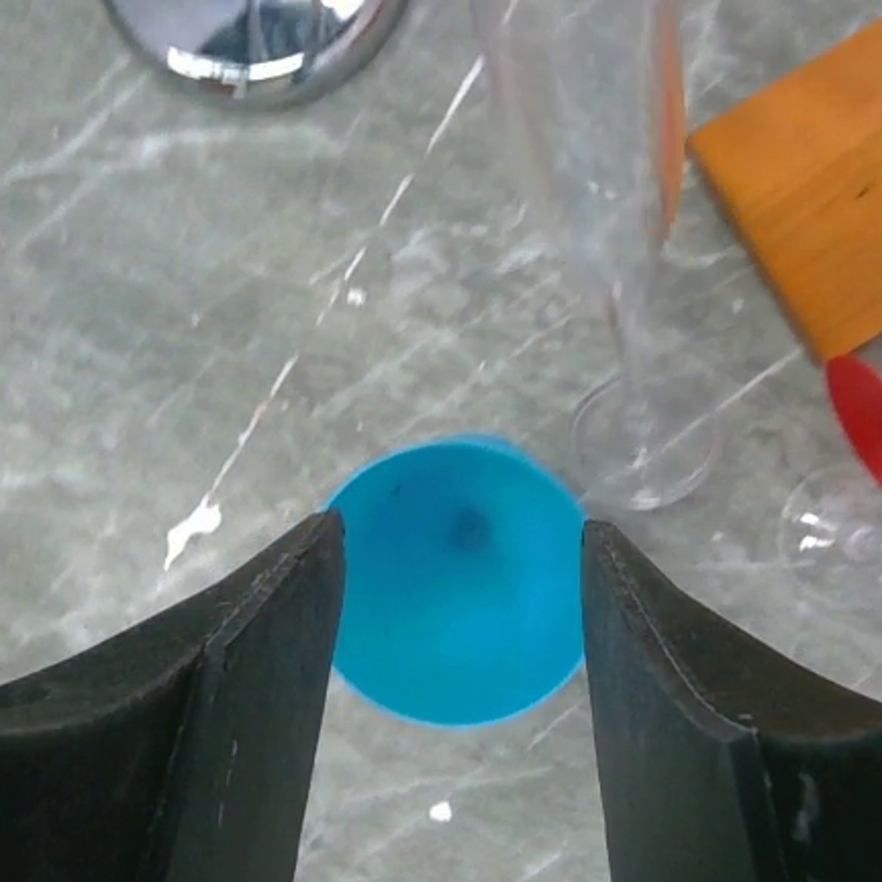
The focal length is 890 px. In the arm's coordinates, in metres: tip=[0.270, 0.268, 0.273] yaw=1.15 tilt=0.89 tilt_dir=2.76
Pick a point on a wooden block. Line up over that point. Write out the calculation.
Wooden block: at (874, 215)
Going straight down, the gripper lands at: (510, 473)
Offset right in the image: about 0.162 m
Offset up in the image: about 0.115 m
Image right, in the arm's axes = (cos(yaw), sin(yaw)) = (cos(1.15), sin(1.15)) = (0.408, 0.913)
Image up, in the arm's axes = (-sin(yaw), cos(yaw)) = (-0.913, 0.408)
Move = offset right * image right + offset up * image up = 0.162 * (0.408, 0.913) + 0.115 * (-0.913, 0.408) = (-0.039, 0.195) m
New position = tip + move = (0.270, 0.268) + (-0.039, 0.195) = (0.231, 0.463) m
Distance to move = sqrt((-0.039)^2 + 0.195^2) = 0.199 m
Lined up before moving (within 0.02 m)? 0.199 >= 0.02, so no
